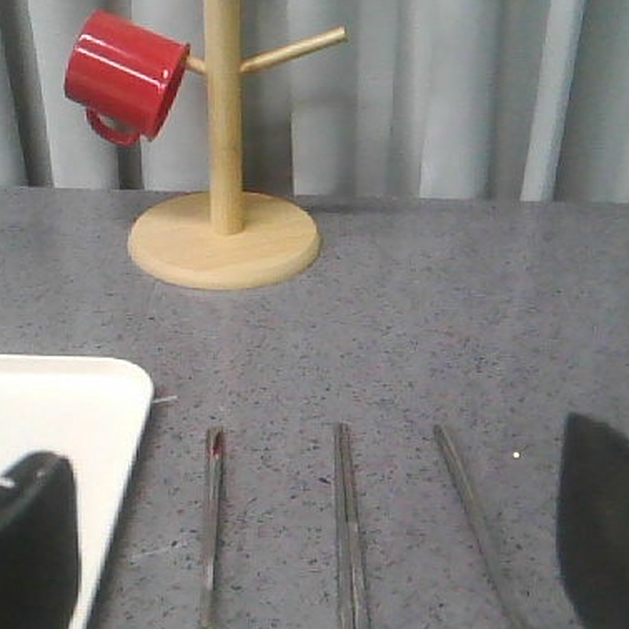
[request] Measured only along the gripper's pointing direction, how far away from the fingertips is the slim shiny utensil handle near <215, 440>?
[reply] 28.7cm
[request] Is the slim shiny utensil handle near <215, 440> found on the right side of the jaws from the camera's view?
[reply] No
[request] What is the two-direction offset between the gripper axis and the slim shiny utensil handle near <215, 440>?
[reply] Left by 5.5cm / down by 16.6cm
